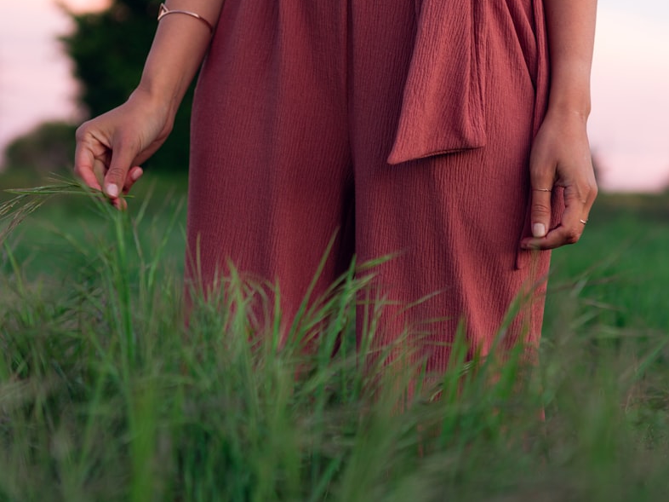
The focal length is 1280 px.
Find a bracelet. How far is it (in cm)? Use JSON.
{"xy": [184, 12], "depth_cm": 135.4}
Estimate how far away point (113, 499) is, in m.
0.997
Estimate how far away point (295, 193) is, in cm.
131.5
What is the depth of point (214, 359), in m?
1.104
